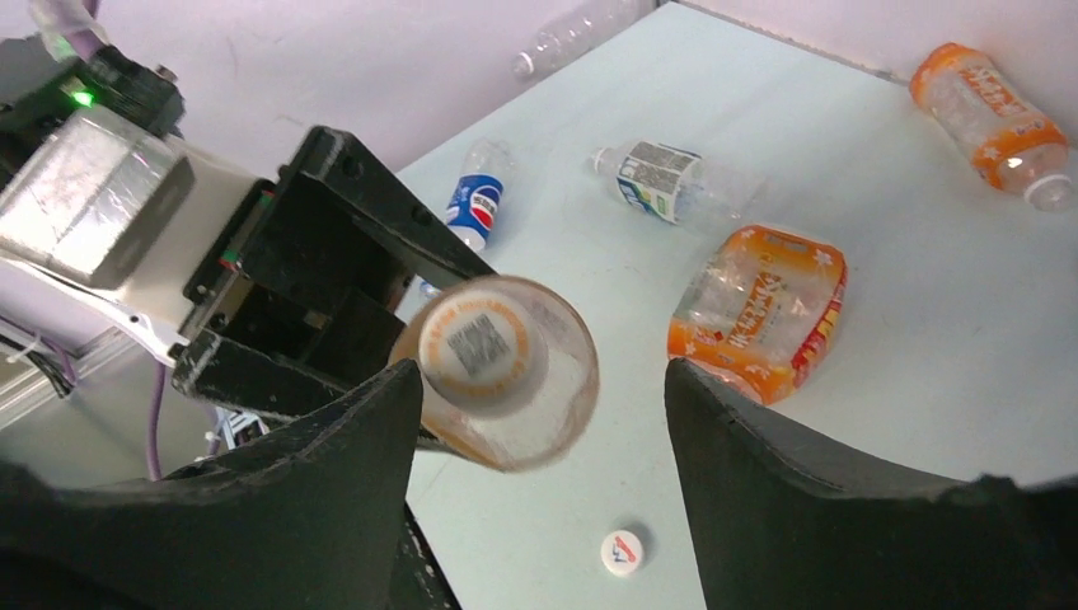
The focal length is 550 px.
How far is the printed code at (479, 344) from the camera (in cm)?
12.9
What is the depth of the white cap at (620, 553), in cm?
38.8
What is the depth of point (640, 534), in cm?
41.9
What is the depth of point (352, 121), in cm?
74.2
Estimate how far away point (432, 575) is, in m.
0.439
